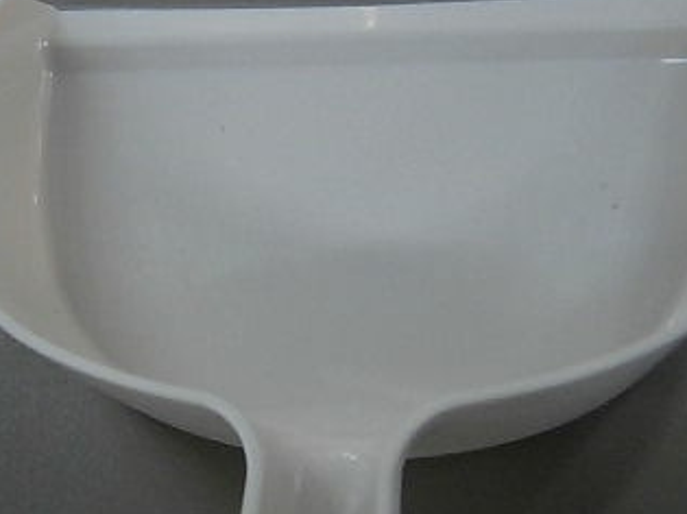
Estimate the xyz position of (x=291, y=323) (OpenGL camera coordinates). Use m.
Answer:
(-0.015, -0.019, -0.282)

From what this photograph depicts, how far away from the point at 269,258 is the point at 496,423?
0.092m

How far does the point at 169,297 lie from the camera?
288mm

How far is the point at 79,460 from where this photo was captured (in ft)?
0.900

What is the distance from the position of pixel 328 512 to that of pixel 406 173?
117mm

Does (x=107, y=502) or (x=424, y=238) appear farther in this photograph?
(x=424, y=238)

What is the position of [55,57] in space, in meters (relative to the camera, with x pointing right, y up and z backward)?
(-0.092, 0.064, -0.324)

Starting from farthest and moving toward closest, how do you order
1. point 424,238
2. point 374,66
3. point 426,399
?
point 374,66 → point 424,238 → point 426,399

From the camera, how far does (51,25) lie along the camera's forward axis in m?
0.329

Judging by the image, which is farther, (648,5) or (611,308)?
(648,5)

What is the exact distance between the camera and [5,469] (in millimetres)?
275

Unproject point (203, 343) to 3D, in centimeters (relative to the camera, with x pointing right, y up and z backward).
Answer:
(-3.9, -2.4, -28.0)

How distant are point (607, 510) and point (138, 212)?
0.511 ft

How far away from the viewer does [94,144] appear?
1.021 ft

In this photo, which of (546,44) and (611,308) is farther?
(546,44)

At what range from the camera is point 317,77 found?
315mm

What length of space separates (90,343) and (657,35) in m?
0.189

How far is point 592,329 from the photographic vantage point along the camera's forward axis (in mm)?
272

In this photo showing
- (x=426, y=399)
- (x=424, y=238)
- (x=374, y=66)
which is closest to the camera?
(x=426, y=399)

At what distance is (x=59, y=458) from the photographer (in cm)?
27.5

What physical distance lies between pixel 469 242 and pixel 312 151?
0.055 m

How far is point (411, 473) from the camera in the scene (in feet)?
0.867
